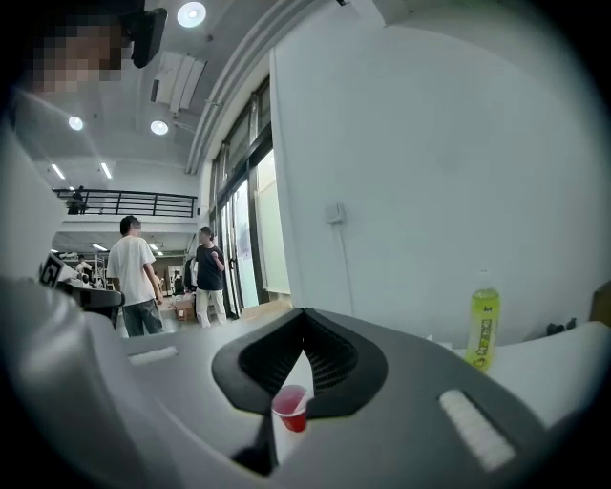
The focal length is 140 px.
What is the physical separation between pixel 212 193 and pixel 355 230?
4391 millimetres

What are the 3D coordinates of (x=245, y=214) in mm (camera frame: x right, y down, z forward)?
(-869, -389, 1993)

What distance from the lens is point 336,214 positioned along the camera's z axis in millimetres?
631

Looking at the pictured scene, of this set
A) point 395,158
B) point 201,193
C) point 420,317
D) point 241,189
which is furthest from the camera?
point 201,193

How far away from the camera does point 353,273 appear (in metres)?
0.580

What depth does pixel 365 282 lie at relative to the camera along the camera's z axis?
1.786 feet

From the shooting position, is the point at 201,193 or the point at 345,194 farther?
the point at 201,193

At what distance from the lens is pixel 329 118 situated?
2.074ft

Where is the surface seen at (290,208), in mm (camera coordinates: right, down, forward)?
(-88, -192, 840)

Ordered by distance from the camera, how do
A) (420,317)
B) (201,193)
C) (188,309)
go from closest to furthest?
(420,317), (188,309), (201,193)

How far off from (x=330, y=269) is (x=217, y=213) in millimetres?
3167

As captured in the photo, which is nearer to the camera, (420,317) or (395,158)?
(420,317)

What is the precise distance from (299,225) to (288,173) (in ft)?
1.166

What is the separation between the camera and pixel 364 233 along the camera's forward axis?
1.806 feet

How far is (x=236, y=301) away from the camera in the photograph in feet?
7.455

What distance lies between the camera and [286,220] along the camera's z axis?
850 mm

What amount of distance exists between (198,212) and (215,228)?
3.280 feet

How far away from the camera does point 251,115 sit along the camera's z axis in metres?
1.943

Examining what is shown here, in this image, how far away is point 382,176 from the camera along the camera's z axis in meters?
0.489

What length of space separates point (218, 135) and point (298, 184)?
156.73 inches

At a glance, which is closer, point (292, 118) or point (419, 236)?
point (419, 236)

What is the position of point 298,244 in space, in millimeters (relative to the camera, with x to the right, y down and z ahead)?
(-41, 16, 799)

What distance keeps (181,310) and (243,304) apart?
191.5cm
